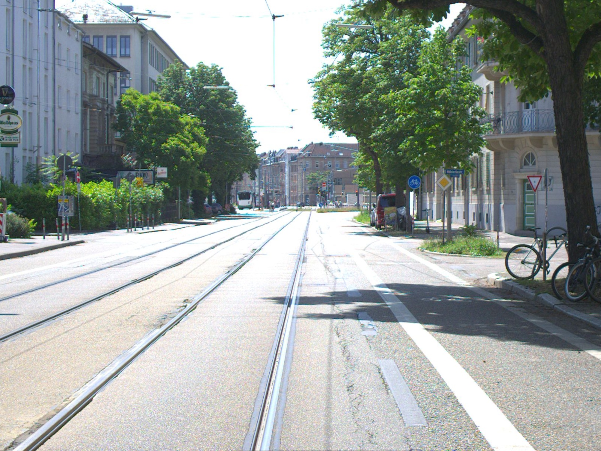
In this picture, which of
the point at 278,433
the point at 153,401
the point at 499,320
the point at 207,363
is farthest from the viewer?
the point at 499,320

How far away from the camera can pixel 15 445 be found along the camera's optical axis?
782cm

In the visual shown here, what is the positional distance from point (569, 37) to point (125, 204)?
52.4m

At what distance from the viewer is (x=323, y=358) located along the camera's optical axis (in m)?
12.1

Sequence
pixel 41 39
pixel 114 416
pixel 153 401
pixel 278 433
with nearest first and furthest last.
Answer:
pixel 278 433, pixel 114 416, pixel 153 401, pixel 41 39

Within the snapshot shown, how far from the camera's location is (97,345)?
1290cm

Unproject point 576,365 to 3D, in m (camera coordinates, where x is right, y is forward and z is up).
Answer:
(2.55, 11.85, -1.28)

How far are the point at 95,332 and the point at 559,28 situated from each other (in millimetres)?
10563

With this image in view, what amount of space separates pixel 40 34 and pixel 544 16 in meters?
60.2

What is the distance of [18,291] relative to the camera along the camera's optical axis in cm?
2012

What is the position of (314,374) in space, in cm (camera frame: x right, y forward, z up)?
(12, 1099, -126)

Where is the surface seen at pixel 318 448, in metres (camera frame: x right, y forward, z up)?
(0.11, 7.78, -1.34)

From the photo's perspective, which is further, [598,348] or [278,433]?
[598,348]

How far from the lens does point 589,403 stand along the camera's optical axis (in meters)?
9.68

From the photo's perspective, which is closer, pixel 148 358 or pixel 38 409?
pixel 38 409

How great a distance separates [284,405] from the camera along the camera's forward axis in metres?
9.36

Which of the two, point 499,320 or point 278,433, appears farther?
point 499,320

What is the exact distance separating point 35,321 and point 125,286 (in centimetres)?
603

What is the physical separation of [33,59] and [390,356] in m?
66.9

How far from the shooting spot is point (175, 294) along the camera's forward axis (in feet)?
64.1

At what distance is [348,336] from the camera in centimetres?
1395

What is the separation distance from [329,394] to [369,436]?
1766 millimetres

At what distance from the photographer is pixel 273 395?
9.88 meters
